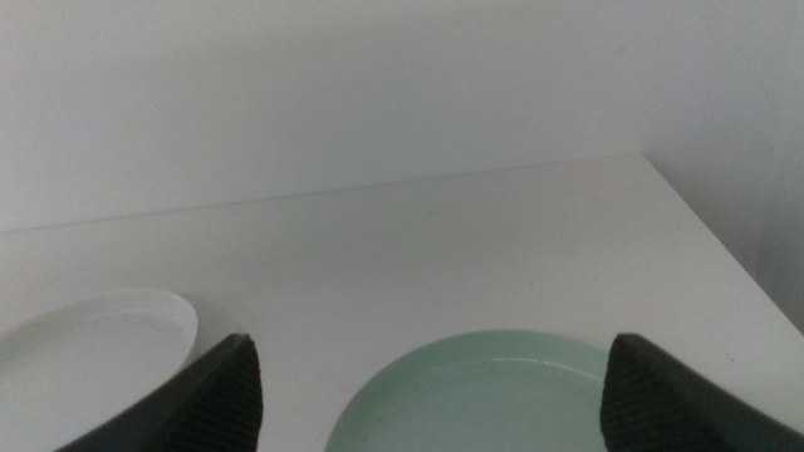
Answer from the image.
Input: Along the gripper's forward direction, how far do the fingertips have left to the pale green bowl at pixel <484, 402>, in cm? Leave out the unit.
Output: 17.8
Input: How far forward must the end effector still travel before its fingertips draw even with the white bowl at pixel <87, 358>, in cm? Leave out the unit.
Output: 26.5
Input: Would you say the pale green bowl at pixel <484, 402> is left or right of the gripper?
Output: right
